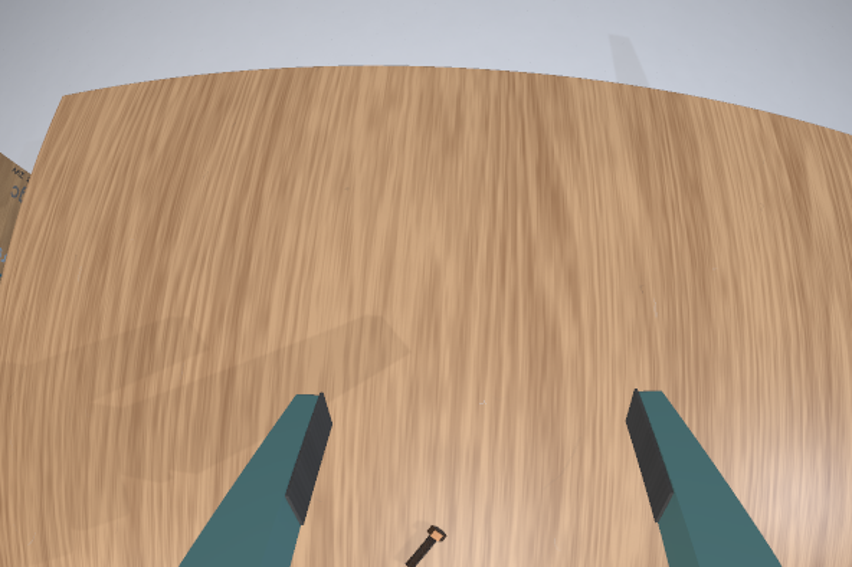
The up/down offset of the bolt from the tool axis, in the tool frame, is 3 in down.
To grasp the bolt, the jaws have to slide left.
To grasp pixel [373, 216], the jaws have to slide left.
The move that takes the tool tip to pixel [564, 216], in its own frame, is 1 in right, 0 in up and 4 in forward.
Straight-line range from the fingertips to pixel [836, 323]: 8 in.
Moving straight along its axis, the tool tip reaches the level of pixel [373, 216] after 4 in.
